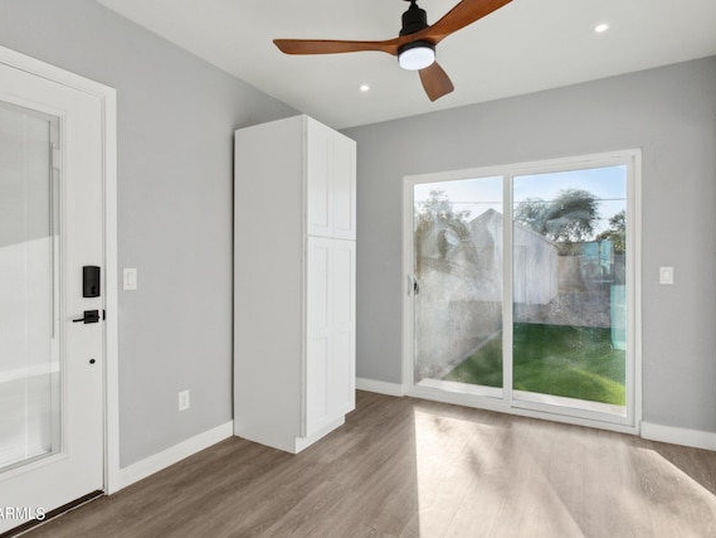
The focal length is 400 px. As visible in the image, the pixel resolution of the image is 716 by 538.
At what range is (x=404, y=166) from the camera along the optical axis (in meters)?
3.89

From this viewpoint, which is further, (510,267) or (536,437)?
(510,267)

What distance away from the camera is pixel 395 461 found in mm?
2563

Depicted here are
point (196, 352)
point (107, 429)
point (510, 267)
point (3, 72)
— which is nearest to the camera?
point (3, 72)

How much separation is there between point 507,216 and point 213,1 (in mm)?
2639

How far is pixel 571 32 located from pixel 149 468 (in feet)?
12.1

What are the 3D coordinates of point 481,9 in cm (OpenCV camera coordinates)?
(52, -109, 167)

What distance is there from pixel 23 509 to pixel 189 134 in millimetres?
2218

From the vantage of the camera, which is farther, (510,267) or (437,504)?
(510,267)

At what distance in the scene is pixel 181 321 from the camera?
2611mm

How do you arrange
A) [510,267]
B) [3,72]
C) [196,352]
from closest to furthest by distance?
[3,72], [196,352], [510,267]

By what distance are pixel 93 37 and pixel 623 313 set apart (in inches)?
153

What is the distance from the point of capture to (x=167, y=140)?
252 cm

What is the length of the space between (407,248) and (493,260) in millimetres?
820

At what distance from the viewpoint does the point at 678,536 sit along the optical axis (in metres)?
1.86

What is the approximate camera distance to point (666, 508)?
2067mm

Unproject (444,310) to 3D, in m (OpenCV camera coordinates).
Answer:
(0.82, 0.39, 3.77)

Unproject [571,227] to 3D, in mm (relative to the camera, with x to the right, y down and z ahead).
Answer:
(1721, -334, 3210)

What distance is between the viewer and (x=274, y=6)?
2.20m

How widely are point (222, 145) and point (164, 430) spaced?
77.5 inches

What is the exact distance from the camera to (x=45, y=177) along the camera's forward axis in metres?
1.97

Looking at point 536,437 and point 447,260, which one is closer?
point 536,437

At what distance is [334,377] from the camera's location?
118 inches
